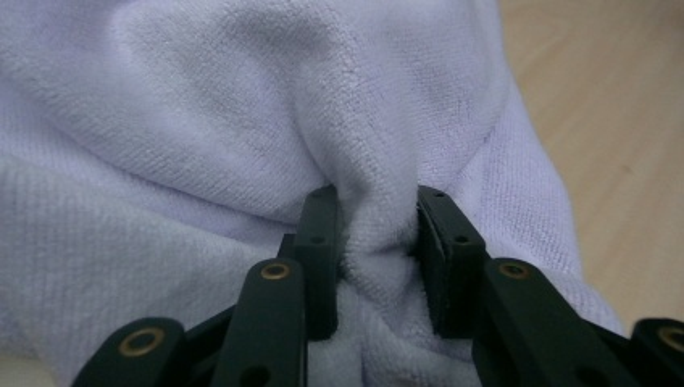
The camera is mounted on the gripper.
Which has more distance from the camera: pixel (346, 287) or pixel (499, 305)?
That's pixel (346, 287).
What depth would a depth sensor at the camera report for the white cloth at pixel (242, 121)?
It's roughly 9.9 centimeters from the lens.
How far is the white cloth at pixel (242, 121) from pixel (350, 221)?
My estimate is 4.2 centimeters.
